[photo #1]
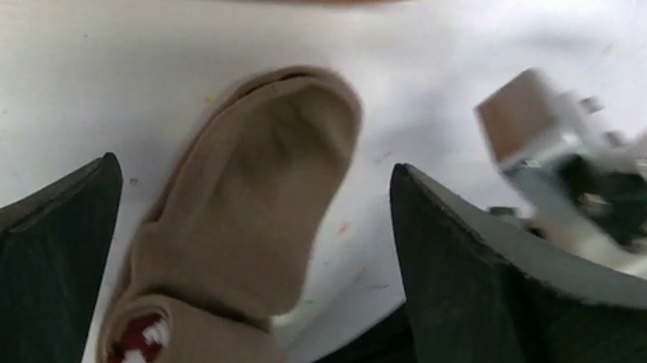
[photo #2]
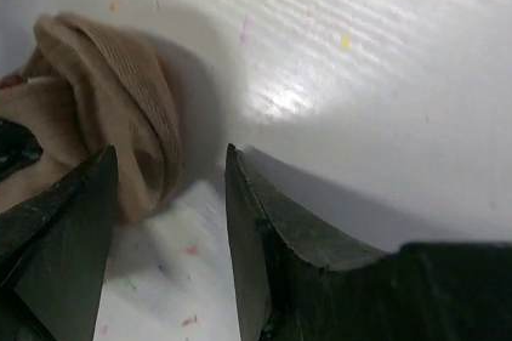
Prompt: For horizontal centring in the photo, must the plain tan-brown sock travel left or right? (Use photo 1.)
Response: right

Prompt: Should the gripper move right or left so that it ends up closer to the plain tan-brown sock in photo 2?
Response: left

